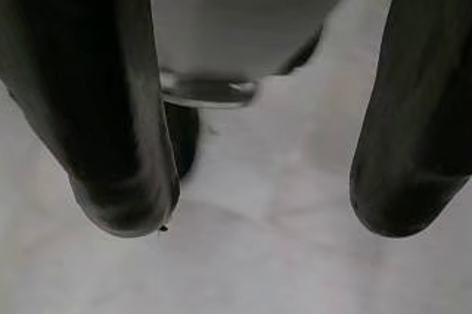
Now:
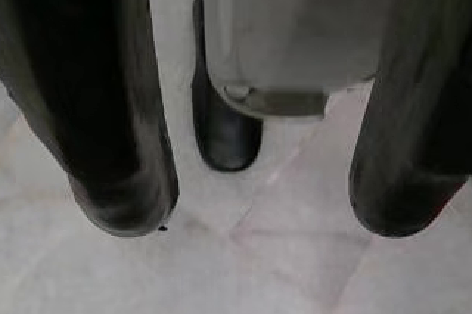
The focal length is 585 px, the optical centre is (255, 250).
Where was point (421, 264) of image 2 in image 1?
[452, 205]
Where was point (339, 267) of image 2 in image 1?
hidden
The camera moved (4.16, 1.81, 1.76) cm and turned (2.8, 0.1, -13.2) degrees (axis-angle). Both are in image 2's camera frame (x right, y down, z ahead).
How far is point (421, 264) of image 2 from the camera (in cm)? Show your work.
Match in image 1: (452, 205)
Lens distortion: small
Without the rotation = (452, 205) rotated by (-2.8, -0.1, 13.2) degrees = (453, 279)
Parallax in x = 453 − 421 = 32 px
Pixels from centre = 453 − 255 = 198 px
Depth = (focal length × move right − pixels from centre × move ahead) ÷ parallax = (585 × 4.16 − 198 × 1.76) ÷ 32 = (2433.6 − 348.48) ÷ 32 = 2085.12 ÷ 32 = 65.2 cm
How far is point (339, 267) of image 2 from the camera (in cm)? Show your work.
Match in image 1: hidden, so can't triangulate
Estimated depth ≈ 63.1 cm
